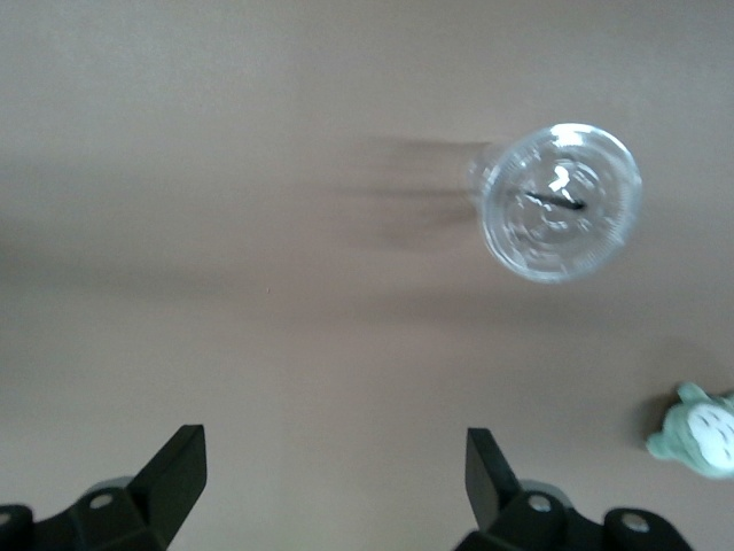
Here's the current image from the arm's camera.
Is the grey-green plush toy at x=700, y=432 less than 1 m away from where the picture was taken? Answer yes or no.
yes

How far does the point at x=276, y=66 lie from the point of view of this shot?
From the lens, the point at x=276, y=66 is about 0.370 m away.

Work out how far the point at x=55, y=206 is from the camera's viewpoint.
The camera sees the point at x=55, y=206 at a depth of 0.404 m.

The point at x=55, y=206 from the grey-green plush toy at x=700, y=432, distance?
The direct distance between the point at x=55, y=206 and the grey-green plush toy at x=700, y=432 works out to 0.669 m.

